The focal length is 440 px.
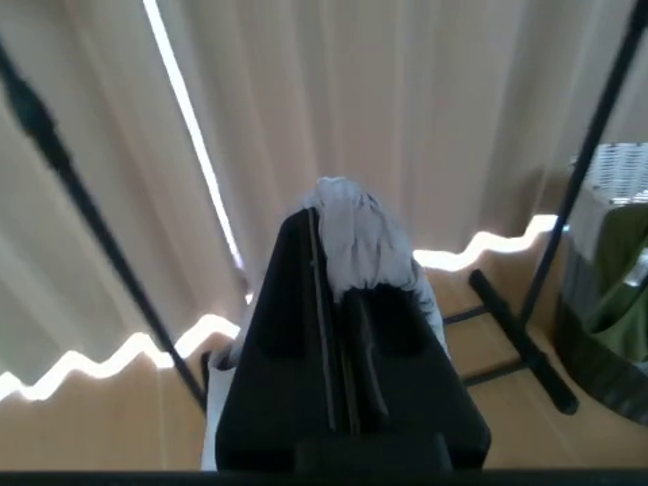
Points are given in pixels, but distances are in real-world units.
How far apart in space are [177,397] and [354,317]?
1110mm

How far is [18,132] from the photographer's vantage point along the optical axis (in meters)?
0.702

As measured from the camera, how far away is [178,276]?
103.9 cm

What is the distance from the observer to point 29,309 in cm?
98.9

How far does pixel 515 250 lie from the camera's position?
4.186 feet

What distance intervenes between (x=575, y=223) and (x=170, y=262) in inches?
32.68

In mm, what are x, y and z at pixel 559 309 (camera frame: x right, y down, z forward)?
(527, 150, 1040)

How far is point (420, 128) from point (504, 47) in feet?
0.667

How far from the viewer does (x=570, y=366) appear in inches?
39.66

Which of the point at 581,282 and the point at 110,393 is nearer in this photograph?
the point at 581,282

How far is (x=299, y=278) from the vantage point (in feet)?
0.302

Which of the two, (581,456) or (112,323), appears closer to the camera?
(581,456)

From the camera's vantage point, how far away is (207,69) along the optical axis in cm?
70.5

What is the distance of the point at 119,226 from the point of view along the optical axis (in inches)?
34.14

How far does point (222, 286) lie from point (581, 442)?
83.0 cm

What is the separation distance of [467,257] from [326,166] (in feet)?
1.834

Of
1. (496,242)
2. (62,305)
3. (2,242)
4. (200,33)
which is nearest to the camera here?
(200,33)

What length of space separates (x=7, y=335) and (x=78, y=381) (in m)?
0.220

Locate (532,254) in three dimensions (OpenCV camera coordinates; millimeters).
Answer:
(565, 30, 1258)

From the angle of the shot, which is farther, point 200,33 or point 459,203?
point 459,203

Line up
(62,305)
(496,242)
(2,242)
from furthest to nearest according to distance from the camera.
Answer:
(496,242), (62,305), (2,242)

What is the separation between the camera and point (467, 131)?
0.964 metres

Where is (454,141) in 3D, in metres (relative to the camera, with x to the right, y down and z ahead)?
(0.276, -0.220, 0.975)
